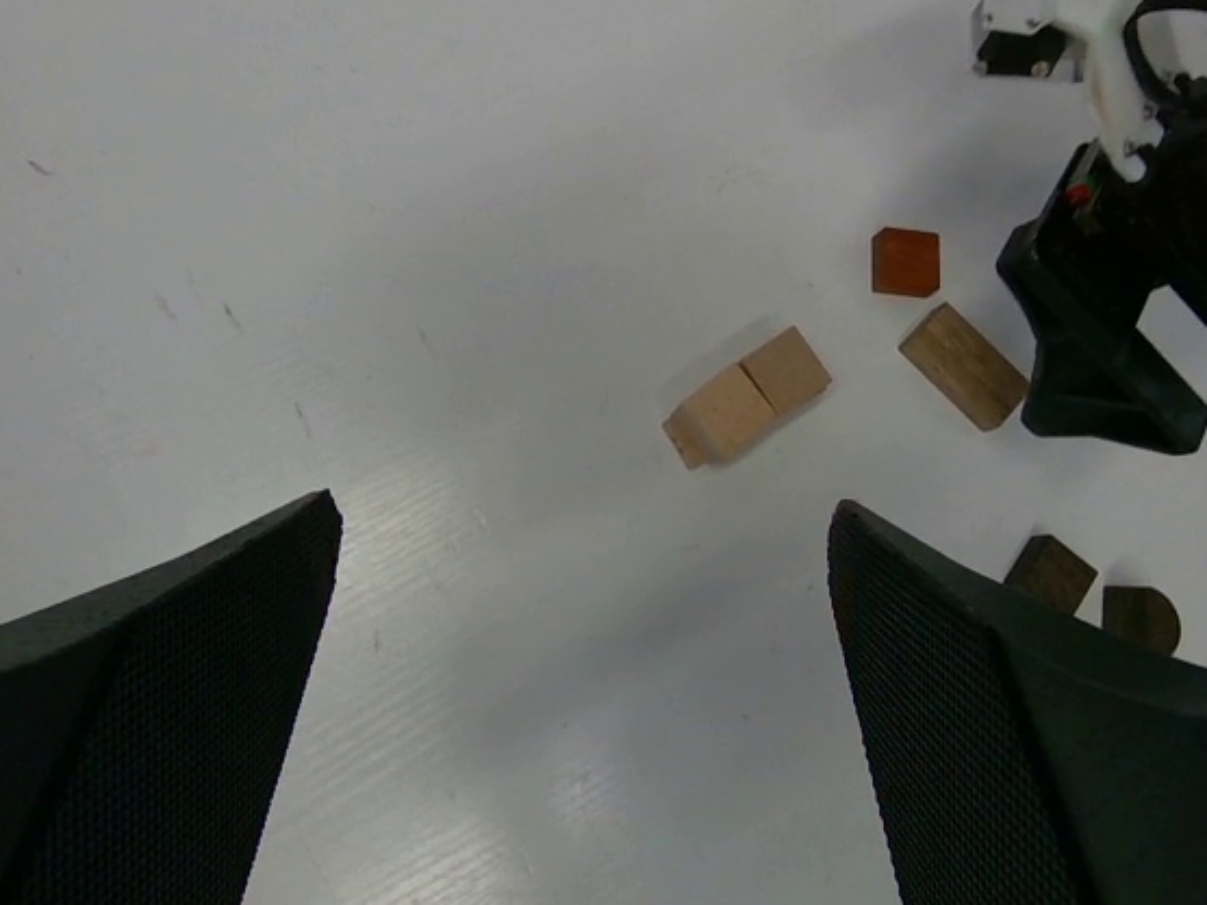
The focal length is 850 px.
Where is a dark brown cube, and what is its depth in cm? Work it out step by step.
Pixel: (906, 257)
Endpoints: (873, 262), (938, 262)
Apparent size = 938 - 873 = 65 px
Real size ≈ 3.2 cm
Depth = focal length × real size / apparent size = 850 × 3.2 / 65 = 41.8 cm
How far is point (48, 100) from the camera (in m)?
0.388
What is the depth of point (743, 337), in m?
0.410
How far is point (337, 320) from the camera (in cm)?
38.6
